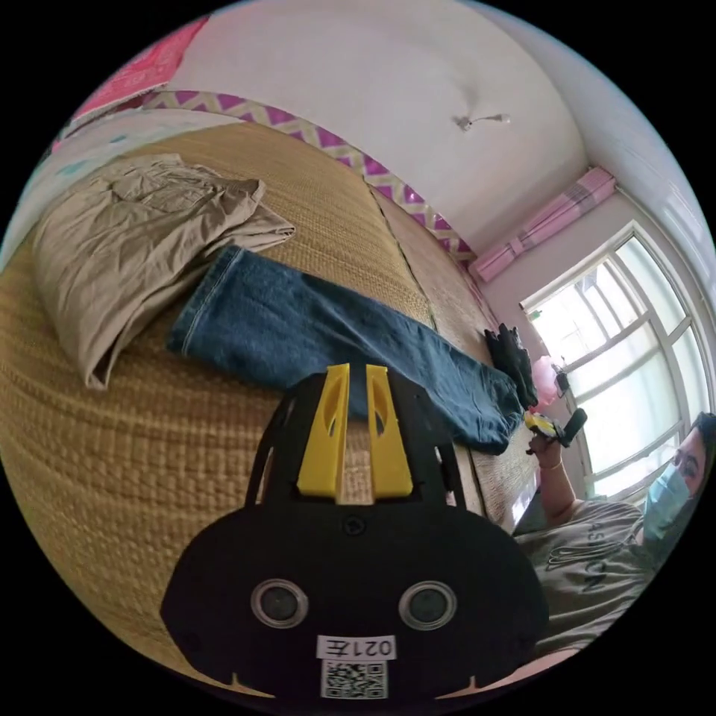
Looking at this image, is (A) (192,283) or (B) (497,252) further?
(B) (497,252)

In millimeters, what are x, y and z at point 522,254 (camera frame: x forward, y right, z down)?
(2109, 2176, -1492)

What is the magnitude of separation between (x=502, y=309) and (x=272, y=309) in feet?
9.569

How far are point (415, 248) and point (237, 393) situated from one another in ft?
4.259

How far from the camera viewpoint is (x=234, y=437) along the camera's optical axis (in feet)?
0.679

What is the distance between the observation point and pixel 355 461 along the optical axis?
293mm

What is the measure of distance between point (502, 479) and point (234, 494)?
843 millimetres

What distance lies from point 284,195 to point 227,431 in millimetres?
706

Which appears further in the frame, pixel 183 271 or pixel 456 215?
pixel 456 215

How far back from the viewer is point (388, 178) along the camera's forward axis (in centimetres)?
165.5

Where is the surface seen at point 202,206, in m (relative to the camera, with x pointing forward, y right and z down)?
(0.249, -0.291, -0.291)

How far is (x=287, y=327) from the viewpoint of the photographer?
296 mm

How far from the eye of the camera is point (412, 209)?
1990mm

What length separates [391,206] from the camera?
5.203ft

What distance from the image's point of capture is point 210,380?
215 millimetres

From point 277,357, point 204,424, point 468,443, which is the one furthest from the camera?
point 468,443

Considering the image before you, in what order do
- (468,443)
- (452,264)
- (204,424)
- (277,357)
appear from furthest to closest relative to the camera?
(452,264) > (468,443) > (277,357) > (204,424)

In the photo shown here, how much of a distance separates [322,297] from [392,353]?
0.183m

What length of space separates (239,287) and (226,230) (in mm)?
145

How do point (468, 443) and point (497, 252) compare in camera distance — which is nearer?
point (468, 443)

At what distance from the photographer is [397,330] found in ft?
1.574

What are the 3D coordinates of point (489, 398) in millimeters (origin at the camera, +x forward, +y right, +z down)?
(775, 532, 138)

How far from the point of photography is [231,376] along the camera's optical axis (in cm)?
23.4
